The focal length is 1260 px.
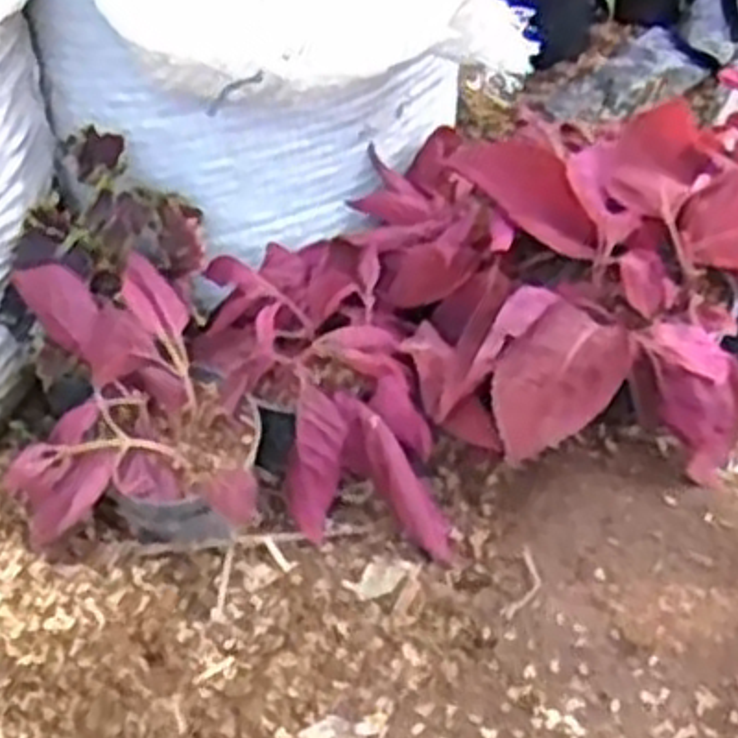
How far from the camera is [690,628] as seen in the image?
2.772ft

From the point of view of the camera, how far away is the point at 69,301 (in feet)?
2.743

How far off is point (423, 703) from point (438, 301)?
28.1cm

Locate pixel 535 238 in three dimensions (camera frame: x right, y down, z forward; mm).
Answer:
(120, -95, 931)

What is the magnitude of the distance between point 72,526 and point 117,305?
0.150 meters

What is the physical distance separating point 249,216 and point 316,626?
1.012 ft

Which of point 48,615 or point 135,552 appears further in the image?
point 135,552

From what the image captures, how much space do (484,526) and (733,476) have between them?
18.4 cm

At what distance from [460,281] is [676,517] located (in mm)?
221

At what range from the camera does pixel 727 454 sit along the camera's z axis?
952 mm

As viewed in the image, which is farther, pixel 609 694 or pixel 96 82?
pixel 96 82

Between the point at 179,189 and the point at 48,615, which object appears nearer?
the point at 48,615

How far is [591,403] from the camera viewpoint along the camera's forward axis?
2.904ft

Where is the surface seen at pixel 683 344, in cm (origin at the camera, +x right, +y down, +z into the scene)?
(21.6, -1.9, 90.7)

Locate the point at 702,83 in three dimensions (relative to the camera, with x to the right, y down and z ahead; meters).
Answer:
(0.320, -0.277, 1.252)

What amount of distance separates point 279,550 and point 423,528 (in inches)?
4.04

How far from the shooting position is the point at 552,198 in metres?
0.925

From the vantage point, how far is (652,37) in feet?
4.270

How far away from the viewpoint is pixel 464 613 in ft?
2.794

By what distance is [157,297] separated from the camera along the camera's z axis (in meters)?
0.845

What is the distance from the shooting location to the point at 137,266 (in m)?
0.841
